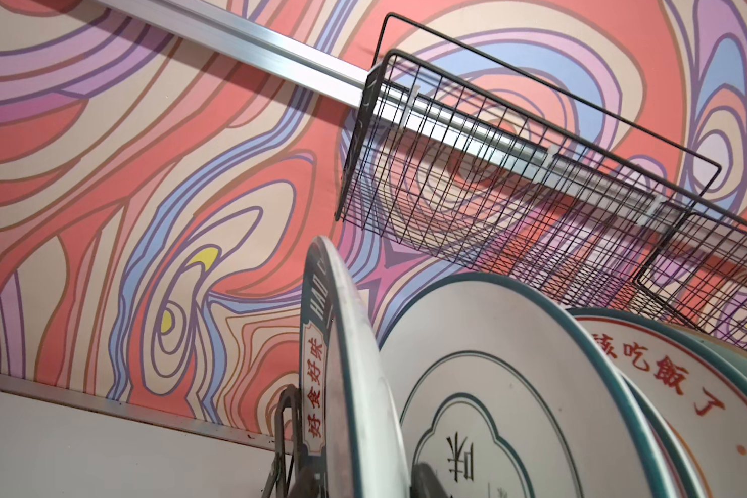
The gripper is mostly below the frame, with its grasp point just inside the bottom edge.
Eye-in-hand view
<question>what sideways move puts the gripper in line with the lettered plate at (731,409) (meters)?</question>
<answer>Probably 0.17 m to the right.</answer>
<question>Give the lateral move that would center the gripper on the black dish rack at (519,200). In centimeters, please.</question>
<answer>From here, 20 cm to the right.</answer>
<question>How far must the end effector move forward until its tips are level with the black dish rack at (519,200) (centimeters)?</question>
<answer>34 cm ahead.</answer>
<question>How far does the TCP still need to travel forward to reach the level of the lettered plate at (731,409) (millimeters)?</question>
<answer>The lettered plate at (731,409) is 48 mm ahead.</answer>
